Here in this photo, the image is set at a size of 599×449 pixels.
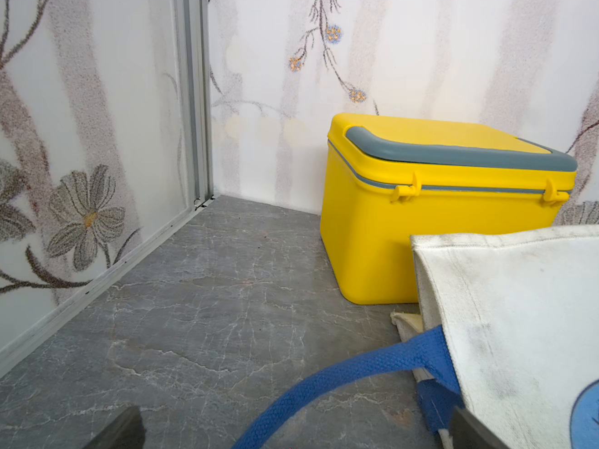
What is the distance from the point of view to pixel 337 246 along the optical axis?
0.318 metres

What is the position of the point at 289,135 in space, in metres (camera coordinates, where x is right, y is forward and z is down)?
(-0.016, 0.474, -0.131)

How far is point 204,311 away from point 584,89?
0.500m

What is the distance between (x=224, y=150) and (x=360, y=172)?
1.063 ft

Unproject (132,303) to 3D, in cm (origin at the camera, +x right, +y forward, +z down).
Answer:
(-14.3, 26.0, 6.3)

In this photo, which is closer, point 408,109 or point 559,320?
point 559,320

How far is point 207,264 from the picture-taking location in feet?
1.016

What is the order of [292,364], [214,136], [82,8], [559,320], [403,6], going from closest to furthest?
[559,320] < [292,364] < [82,8] < [403,6] < [214,136]

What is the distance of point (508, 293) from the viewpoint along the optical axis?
0.178 meters

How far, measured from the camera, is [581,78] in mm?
368

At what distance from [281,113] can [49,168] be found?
0.967 feet

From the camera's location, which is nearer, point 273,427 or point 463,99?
point 273,427

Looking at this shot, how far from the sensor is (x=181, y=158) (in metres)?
0.456

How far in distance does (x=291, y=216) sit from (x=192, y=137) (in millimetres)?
219

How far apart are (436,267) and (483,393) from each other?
6.4cm

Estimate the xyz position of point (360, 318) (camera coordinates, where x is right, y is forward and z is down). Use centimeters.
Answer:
(5.4, 27.2, 7.7)

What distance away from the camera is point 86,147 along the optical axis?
332 mm

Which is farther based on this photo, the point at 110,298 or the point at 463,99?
the point at 463,99

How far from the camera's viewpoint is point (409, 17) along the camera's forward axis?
36.9 cm

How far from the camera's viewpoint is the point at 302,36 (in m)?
0.402

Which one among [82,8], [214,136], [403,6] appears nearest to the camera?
[82,8]

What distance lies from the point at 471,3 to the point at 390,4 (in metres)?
0.092

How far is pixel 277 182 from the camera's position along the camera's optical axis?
51.8cm
